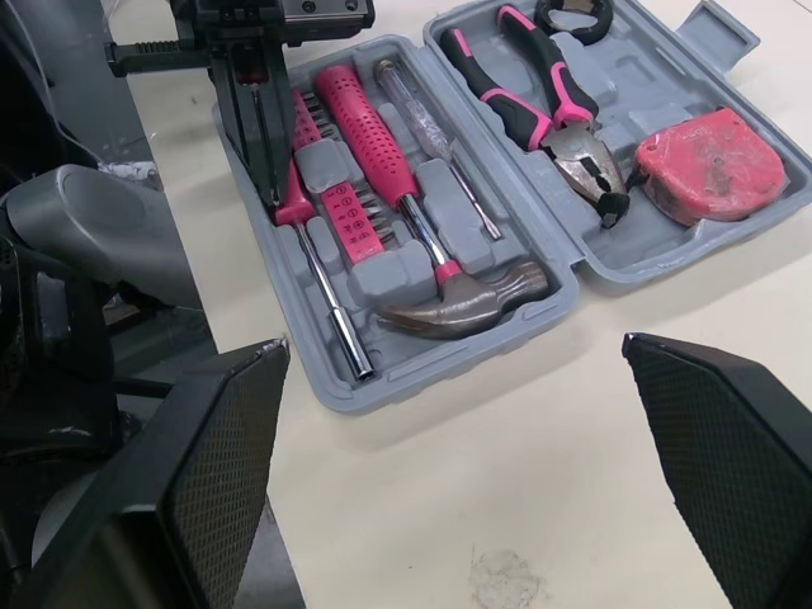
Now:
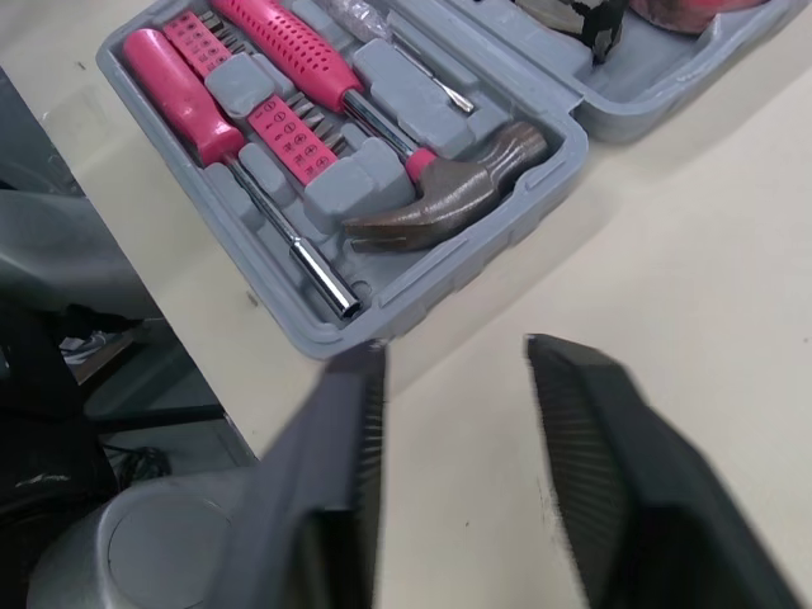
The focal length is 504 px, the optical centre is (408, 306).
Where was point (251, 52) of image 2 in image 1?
[337, 138]
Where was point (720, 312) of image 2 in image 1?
[645, 452]
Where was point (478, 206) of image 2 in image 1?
[483, 320]
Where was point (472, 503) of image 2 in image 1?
[418, 550]
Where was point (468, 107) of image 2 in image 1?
[496, 234]
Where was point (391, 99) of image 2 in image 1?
[437, 213]
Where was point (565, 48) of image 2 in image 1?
[581, 212]
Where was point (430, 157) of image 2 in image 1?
[456, 270]
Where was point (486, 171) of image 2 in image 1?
[495, 294]
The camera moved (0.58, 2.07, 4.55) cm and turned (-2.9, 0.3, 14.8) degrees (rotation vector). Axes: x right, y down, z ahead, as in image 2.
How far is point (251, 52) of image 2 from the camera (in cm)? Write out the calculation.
Same point in image 1: (337, 138)
Lens distortion: small
Corrected for the turn = (337, 138) rotated by (2.9, -0.3, -14.8) degrees = (288, 134)
Disparity in y = 134 − 52 = 82 px
Pixels from centre = 134 − 306 = -172 px
Depth = (focal length × move down − pixels from centre × move ahead) / disparity = (504 × 2.07 − (-172) × 4.55) / 82 = (1043.28 − (-782.6)) / 82 = 1825.88 / 82 = 22.3 cm
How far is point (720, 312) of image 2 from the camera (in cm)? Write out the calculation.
Same point in image 1: (645, 452)
Lens distortion: small
Corrected for the turn = (645, 452) rotated by (2.9, -0.3, -14.8) degrees = (665, 361)
Disparity in x = 665 − 720 = -55 px
Pixels from centre = 665 − 408 = 257 px
Depth = (focal length × move right − pixels from centre × move ahead) / disparity = (504 × 0.58 − 257 × 4.55) / (-55) = (292.32 − 1169.35) / (-55) = -877.03 / (-55) = 15.9 cm
